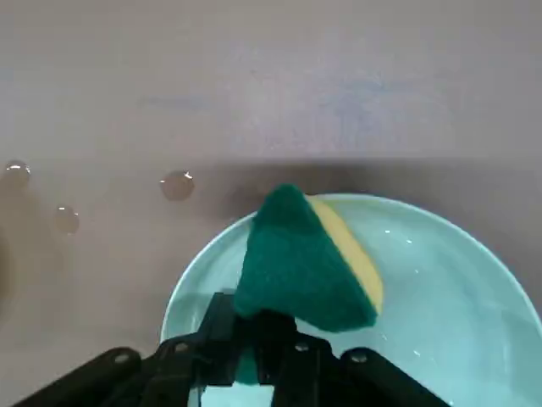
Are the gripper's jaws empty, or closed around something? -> Closed around something
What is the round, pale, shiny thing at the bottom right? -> It is a pale mint-coloured plate or shallow dish.
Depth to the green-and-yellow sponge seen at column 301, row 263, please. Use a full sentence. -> The photo places the green-and-yellow sponge seen at column 301, row 263 at a depth of 0.131 meters.
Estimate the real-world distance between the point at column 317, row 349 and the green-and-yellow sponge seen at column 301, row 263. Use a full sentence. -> The estimated distance from the green-and-yellow sponge seen at column 301, row 263 to the point at column 317, row 349 is 0.037 meters.
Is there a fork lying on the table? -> No, there's no fork in view
